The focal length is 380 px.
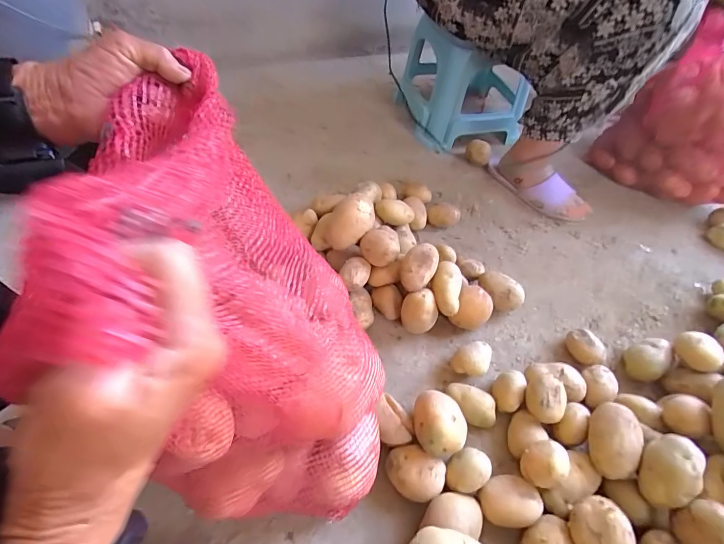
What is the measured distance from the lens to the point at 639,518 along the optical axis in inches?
18.69

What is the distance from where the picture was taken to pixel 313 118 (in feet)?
3.489

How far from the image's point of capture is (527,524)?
1.525 feet

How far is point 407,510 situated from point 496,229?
1.895 ft

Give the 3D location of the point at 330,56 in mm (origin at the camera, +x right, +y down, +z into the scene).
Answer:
(-111, -757, 1340)

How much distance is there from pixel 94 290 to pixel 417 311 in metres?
0.498

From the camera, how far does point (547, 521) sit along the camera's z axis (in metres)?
0.466

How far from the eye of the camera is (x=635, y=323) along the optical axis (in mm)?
714

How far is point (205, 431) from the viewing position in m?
0.292

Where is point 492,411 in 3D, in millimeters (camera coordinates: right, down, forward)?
(189, 201, 552)

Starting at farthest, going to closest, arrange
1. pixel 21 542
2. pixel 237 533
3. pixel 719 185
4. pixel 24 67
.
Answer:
pixel 719 185, pixel 237 533, pixel 24 67, pixel 21 542

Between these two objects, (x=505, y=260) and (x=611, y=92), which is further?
(x=505, y=260)

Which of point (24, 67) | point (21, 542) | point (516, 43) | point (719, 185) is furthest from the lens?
point (719, 185)

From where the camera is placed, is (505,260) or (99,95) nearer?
(99,95)

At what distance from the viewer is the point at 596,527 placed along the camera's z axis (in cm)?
43.5

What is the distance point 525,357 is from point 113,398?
64.2cm

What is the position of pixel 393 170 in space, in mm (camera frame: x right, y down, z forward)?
(79, -259, 973)

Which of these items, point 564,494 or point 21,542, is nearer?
point 21,542

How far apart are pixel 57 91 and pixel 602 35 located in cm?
73.3

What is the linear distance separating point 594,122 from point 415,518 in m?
0.738

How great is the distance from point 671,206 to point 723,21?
393mm

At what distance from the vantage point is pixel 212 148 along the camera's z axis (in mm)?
265

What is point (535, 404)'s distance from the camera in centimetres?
53.5
